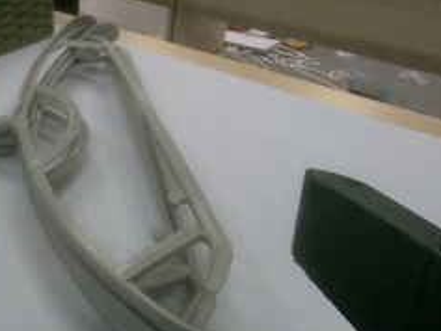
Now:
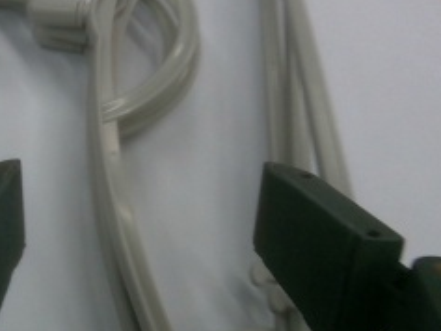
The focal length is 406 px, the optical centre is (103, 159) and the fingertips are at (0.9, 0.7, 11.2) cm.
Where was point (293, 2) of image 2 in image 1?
[138, 97]
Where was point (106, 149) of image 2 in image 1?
[41, 185]
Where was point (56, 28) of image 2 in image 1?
out of view
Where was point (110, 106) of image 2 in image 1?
[36, 163]
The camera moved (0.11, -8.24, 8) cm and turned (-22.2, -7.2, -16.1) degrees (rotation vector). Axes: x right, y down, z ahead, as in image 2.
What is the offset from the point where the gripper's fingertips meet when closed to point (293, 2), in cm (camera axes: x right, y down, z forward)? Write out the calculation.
In image 1: (138, 97)
Lens distortion: small
With the camera's turn undone = (138, 97) rotated by (22.2, 7.2, 16.1) degrees = (243, -62)
Parallax in y = -62 - 2 = -64 px
Pixels from centre = -62 - 159 = -221 px
Depth = (focal length · move down - pixels from centre · move ahead) / parallax = (406 · (-8.24) - (-221) · 8) / (-64) = (-3345.44 - (-1768)) / (-64) = -1577.44 / (-64) = 24.6 cm
Right of the camera = (x - centre x) · depth / focal length = (293 - 103) · 24.6 / 406 = 11.5 cm
Down from the camera = (y - centre y) · depth / focal length = (2 - 159) · 24.6 / 406 = -9.5 cm
From the fingertips = (right, down, depth) - fingertips = (11.5, -9.5, 24.6) - (0.9, 0.7, 11.2) = (10.6, -10.2, 13.4) cm
Between the fingers? no
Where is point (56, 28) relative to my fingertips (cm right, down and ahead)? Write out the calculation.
In image 1: out of view, so can't triangulate
Estimated depth ≈ 21.3 cm
Right of the camera = (x - centre x) · depth / focal length = (56 - 103) · 21.3 / 406 = -2.5 cm
Down from the camera = (y - centre y) · depth / focal length = (28 - 159) · 21.3 / 406 = -6.9 cm
From the fingertips = (right, down, depth) - fingertips = (-2.5, -6.9, 21.3) - (0.9, 0.7, 11.2) = (-3.4, -7.6, 10.1) cm
Between the fingers? no
